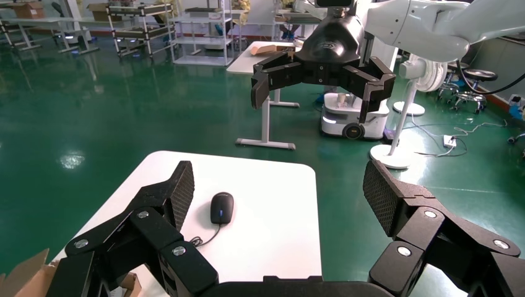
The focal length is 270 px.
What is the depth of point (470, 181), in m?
2.135
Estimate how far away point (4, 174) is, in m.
2.186
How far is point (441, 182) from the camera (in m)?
2.095
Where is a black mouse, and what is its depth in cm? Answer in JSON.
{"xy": [221, 207], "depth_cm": 67.9}
